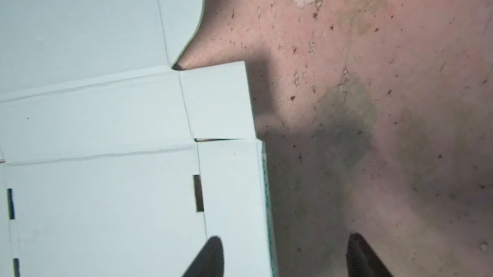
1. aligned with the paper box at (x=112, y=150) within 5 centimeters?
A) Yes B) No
B)
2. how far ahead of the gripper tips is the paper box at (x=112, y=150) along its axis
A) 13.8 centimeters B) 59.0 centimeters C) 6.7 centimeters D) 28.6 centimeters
C)
